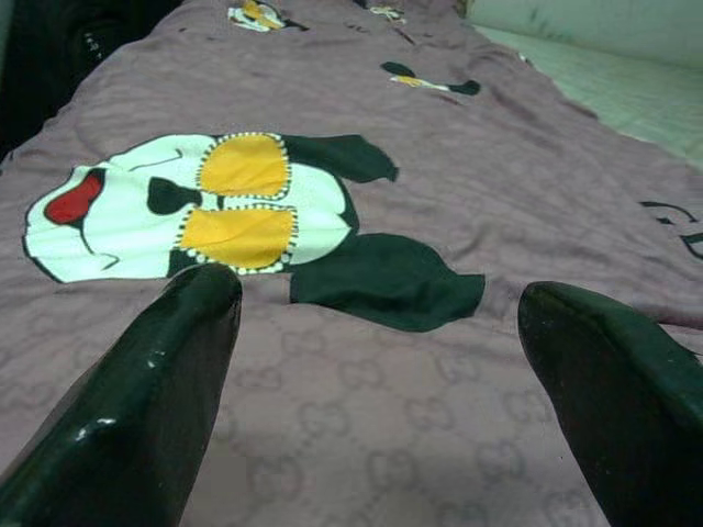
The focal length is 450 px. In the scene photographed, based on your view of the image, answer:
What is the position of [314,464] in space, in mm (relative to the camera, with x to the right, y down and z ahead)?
(-13, 62, 136)

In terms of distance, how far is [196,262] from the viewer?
0.738ft

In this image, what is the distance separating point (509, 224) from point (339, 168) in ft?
0.423

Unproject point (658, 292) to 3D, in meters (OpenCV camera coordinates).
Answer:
(0.185, 0.019, 0.275)

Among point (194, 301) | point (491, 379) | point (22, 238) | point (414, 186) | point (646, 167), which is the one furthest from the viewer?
point (646, 167)

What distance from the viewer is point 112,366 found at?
61 mm

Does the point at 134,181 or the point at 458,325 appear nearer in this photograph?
the point at 458,325

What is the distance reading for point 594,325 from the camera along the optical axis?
0.244 feet

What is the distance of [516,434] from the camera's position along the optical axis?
156 millimetres

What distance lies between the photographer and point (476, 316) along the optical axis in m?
0.221

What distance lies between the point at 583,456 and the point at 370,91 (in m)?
0.512

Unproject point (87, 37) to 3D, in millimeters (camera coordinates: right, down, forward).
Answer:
(-509, -422, 850)

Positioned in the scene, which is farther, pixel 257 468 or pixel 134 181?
pixel 134 181

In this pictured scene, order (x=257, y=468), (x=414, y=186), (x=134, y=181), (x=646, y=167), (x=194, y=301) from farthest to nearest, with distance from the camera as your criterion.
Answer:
(x=646, y=167), (x=414, y=186), (x=134, y=181), (x=257, y=468), (x=194, y=301)

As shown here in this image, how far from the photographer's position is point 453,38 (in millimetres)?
891

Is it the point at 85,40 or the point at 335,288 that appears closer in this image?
the point at 335,288

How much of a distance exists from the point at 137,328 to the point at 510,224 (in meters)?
0.274

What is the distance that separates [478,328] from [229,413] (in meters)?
0.116

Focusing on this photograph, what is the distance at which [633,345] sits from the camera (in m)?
0.067

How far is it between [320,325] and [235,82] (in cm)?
39.0

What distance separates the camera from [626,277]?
28.1cm

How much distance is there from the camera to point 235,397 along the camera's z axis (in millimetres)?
145

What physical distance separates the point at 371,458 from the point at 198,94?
1.318 feet
